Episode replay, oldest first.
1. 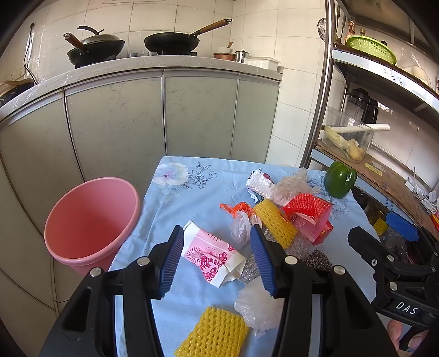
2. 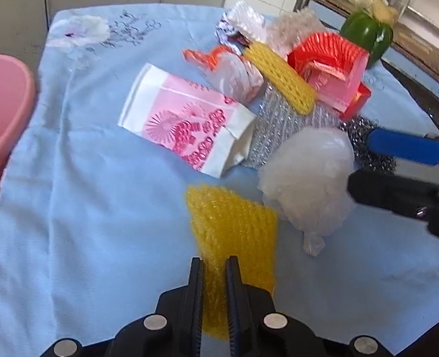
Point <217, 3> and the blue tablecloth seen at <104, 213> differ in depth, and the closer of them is the blue tablecloth seen at <104, 213>.
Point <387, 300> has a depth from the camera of 16.4 centimetres.
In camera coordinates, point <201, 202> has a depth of 14.1 centimetres.
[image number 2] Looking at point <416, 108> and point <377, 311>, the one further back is point <416, 108>.
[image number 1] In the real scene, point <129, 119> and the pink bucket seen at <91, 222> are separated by 41.2 centimetres, point to point.
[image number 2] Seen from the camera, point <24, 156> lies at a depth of 16.9 centimetres.
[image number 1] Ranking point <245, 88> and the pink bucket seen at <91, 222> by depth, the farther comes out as point <245, 88>.
